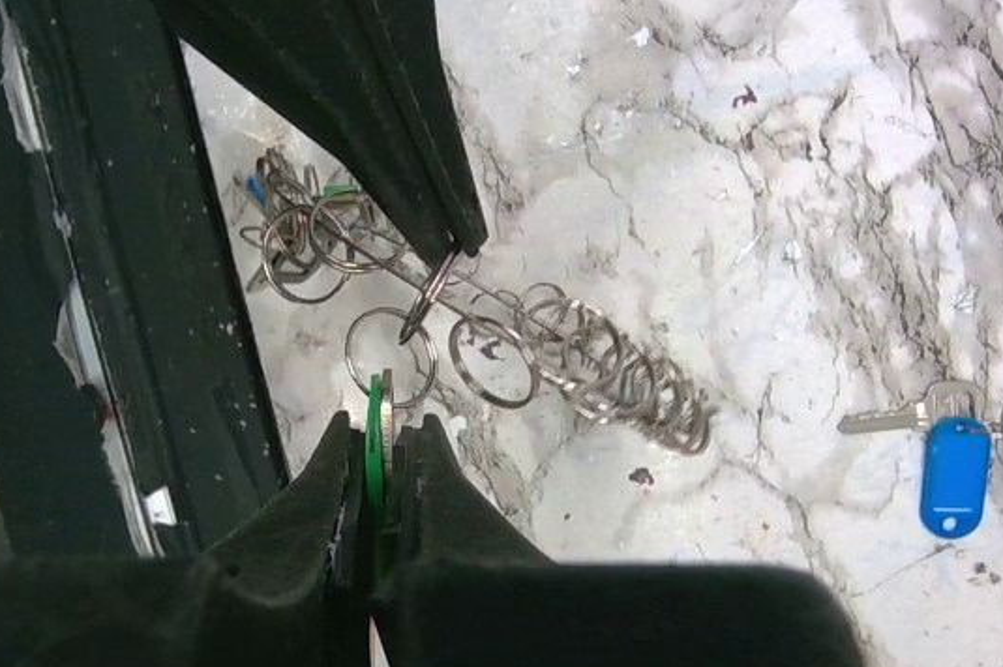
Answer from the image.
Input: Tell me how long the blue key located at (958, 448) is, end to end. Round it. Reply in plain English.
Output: The maximum extent of the blue key located at (958, 448) is roughly 5 cm.
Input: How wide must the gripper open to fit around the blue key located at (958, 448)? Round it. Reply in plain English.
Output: The estimated width of the blue key located at (958, 448) is 2 cm.
